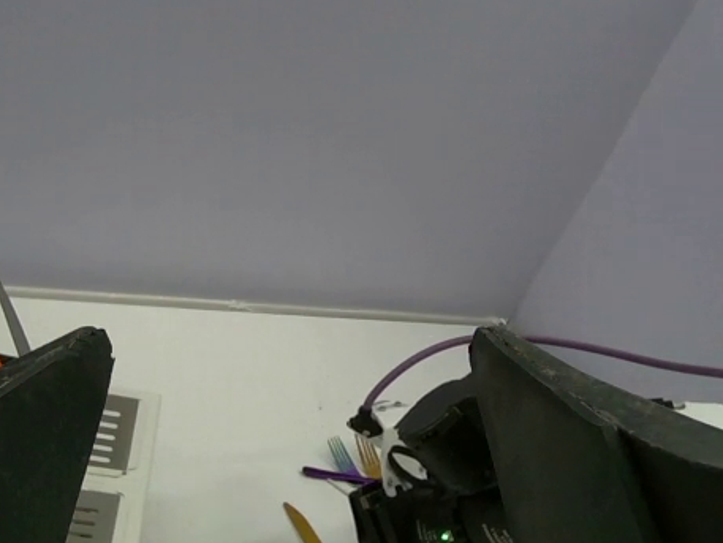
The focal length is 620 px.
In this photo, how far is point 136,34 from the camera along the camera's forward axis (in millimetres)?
639

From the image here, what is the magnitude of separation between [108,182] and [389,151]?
0.38 meters

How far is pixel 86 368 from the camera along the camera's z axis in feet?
0.42

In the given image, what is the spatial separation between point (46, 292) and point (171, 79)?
1.023 feet

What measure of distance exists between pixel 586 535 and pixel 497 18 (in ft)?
2.69

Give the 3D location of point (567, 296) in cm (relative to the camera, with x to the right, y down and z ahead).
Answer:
(35.3, 4.4, 109.9)

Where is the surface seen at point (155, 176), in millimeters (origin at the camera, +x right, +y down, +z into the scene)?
(-253, -117, 742)

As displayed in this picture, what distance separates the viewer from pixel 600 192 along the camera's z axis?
3.460 feet

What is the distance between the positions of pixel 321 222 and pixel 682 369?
0.56m

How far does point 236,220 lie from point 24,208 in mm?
262

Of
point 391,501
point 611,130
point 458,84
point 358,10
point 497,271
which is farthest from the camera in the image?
point 497,271

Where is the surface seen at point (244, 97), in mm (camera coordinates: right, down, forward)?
(-140, -208, 731)

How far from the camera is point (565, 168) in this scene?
102.4 cm

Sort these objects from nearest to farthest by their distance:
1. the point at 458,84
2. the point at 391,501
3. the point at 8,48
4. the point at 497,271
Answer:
1. the point at 391,501
2. the point at 8,48
3. the point at 458,84
4. the point at 497,271

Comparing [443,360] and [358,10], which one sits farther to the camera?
[443,360]

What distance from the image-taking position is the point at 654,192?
973 mm

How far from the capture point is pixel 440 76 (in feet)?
2.71

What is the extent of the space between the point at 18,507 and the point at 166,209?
71.2 cm

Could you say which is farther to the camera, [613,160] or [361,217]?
[613,160]

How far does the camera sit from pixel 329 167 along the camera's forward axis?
2.754 feet

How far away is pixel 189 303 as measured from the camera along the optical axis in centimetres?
85.2

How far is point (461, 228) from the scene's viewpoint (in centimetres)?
101.0

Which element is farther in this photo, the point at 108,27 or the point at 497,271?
the point at 497,271
